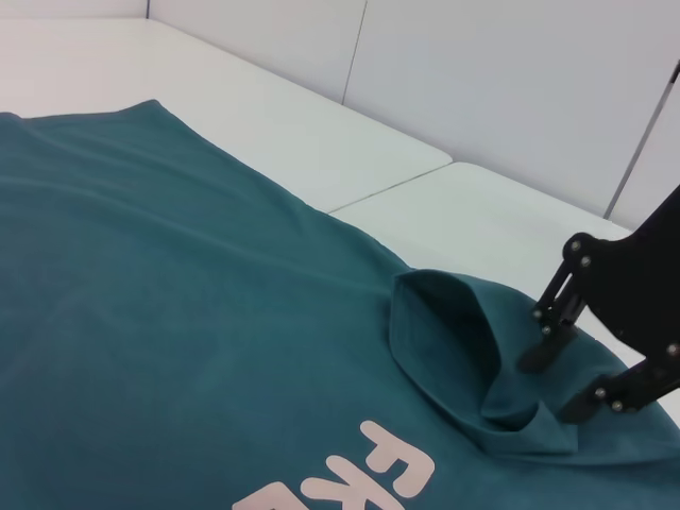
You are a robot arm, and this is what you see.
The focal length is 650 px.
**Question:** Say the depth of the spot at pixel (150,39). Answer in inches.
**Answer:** The depth of the spot at pixel (150,39) is 36.9 in.

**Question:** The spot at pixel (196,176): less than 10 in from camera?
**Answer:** No.

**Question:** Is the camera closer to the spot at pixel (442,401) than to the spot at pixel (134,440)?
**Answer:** No.

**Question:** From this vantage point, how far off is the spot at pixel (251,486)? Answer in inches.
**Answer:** The spot at pixel (251,486) has a depth from the camera of 12.2 in.

